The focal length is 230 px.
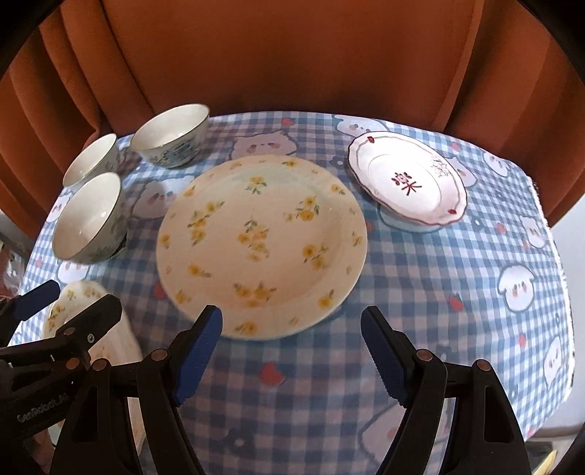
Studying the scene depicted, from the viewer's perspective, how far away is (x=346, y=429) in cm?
14.6

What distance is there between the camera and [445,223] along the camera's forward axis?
8.10 inches

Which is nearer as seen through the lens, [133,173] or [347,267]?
[347,267]

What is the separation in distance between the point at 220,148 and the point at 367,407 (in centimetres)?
38.0

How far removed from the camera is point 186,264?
0.192 metres

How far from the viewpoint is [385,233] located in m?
0.239

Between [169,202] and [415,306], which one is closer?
[415,306]

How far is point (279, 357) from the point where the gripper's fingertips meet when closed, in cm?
7.6

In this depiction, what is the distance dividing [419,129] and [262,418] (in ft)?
1.606

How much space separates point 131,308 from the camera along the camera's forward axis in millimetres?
195

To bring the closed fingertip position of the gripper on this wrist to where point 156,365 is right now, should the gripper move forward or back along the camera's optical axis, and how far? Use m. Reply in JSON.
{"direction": "back", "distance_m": 0.068}

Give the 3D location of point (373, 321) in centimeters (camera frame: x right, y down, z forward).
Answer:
(3.7, 3.2, 9.3)

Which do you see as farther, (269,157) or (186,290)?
(269,157)

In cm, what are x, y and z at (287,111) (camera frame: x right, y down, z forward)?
(-0.6, -24.6, 34.7)

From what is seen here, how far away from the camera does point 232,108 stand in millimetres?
353

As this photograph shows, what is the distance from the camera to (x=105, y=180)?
0.201 metres

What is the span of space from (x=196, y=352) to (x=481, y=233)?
0.361 meters

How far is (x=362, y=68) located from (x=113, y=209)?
398 mm

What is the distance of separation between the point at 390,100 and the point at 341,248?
0.318 meters

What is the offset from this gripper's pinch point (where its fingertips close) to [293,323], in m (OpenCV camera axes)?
(0.001, 0.018, 0.033)

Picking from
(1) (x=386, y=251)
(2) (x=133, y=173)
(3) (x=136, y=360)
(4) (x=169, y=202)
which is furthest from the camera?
(2) (x=133, y=173)

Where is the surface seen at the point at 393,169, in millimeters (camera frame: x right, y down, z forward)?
(144, -115, 280)

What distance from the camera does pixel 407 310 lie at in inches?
7.75

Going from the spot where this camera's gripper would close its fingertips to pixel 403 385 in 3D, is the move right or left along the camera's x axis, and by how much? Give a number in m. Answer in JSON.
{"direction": "right", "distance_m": 0.037}

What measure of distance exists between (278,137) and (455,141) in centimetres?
35.3

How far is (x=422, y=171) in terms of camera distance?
0.916ft

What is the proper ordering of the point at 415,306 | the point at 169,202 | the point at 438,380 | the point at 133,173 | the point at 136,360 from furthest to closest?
the point at 133,173
the point at 169,202
the point at 415,306
the point at 136,360
the point at 438,380
